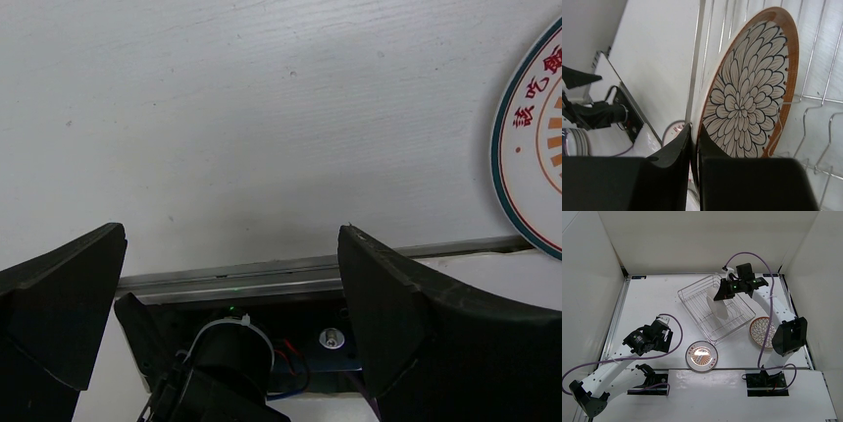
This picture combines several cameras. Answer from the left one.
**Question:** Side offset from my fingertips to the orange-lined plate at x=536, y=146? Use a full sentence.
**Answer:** The left-right offset of the orange-lined plate at x=536, y=146 with respect to the end effector is 18.0 cm right.

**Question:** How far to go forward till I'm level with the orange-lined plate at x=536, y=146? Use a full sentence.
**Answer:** The orange-lined plate at x=536, y=146 lies ahead of the gripper tips, along the gripper axis, by 8.4 cm.

